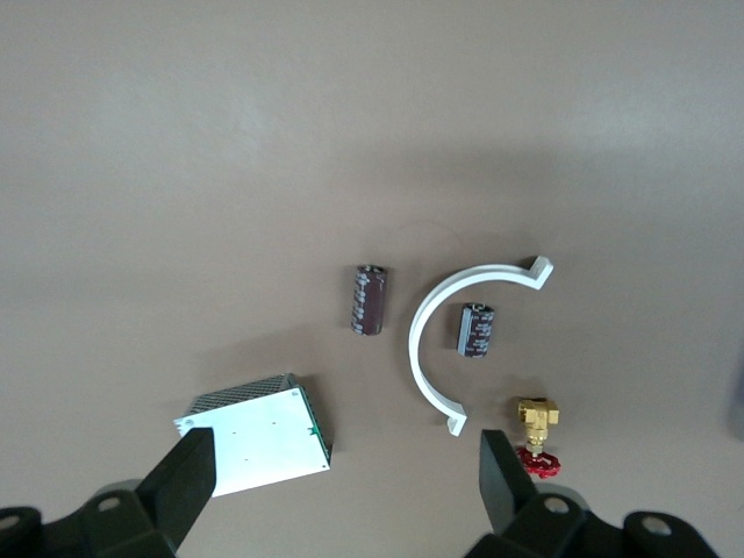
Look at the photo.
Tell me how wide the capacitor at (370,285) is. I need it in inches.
1.1 in
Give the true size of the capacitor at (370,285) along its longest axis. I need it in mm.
66 mm
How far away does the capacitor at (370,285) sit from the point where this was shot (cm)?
41.3 cm
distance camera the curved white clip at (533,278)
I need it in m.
0.418 m
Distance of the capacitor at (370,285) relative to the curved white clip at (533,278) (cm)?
15.1 cm
